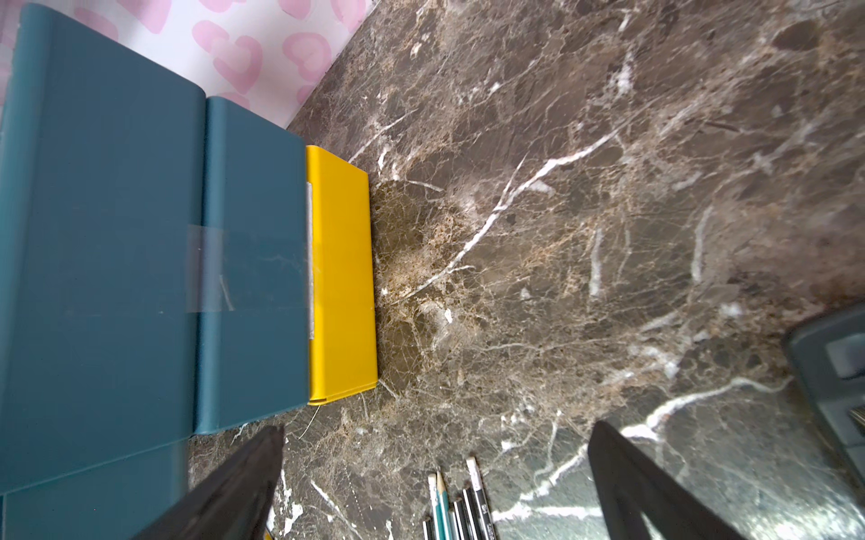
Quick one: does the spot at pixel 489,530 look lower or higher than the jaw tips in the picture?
lower
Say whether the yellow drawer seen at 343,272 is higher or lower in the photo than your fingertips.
higher
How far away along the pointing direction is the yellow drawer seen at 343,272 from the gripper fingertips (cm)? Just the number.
17.8
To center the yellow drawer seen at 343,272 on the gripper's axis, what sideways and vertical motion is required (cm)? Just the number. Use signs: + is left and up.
[+7.9, -3.4]
